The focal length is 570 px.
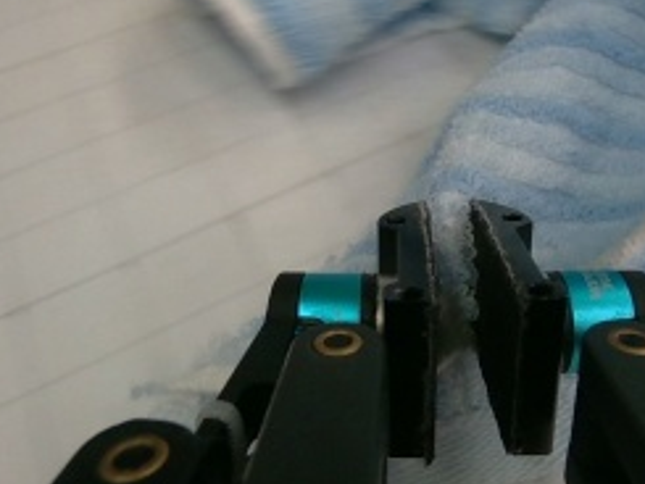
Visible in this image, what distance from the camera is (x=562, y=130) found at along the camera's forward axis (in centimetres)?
14.7

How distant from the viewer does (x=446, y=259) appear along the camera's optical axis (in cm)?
10.6

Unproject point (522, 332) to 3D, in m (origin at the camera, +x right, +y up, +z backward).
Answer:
(0.027, -0.012, -0.074)

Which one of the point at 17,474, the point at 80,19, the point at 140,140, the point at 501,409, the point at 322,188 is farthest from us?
the point at 80,19

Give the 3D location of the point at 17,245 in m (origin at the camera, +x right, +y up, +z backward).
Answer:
(-0.095, -0.001, -0.191)

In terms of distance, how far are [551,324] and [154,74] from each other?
194mm

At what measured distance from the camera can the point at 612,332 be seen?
0.066 meters

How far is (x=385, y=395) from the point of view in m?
0.065

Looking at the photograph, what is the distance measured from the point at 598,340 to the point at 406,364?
0.026 metres

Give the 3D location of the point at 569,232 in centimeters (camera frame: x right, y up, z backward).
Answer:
(6.1, 0.2, -13.5)

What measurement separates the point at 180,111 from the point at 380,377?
6.83 inches

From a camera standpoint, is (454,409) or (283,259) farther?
(283,259)

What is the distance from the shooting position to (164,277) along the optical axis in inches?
6.96

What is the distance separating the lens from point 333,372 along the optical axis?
0.208 ft

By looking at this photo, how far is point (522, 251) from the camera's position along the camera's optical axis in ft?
0.278

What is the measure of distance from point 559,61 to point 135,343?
0.474 feet

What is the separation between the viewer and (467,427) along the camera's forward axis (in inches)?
4.26

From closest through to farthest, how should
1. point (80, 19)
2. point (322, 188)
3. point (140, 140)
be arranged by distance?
point (322, 188), point (140, 140), point (80, 19)

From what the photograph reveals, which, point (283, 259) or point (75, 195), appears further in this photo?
point (75, 195)

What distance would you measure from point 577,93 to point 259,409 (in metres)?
0.129

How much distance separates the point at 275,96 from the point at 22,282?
0.102m

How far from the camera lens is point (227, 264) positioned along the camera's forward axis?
17.6 cm

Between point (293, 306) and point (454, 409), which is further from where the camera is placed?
point (454, 409)
